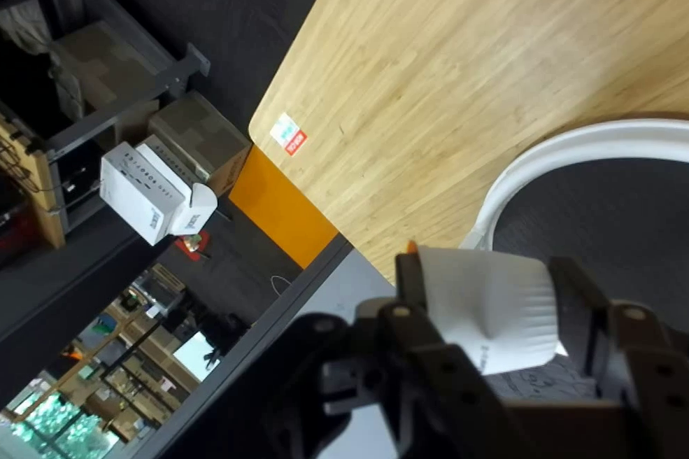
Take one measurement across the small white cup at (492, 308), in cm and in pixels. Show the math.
True size ~ 4.0 cm
Edge pixels: (484, 250), (501, 373)
Apparent size = sqrt((501 - 484)**2 + (373 - 250)**2) = 124 px
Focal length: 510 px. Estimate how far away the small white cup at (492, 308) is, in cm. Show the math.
Distance from the camera = focal length * true size / apparent size = 510 * 4.0 / 124 = 16.5 cm
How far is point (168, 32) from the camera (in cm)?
201.4
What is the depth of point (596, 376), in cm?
13.6
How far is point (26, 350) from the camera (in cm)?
228.9
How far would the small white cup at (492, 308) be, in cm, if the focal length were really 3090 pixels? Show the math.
Distance from the camera = focal length * true size / apparent size = 3090 * 4.0 / 124 = 99.7 cm
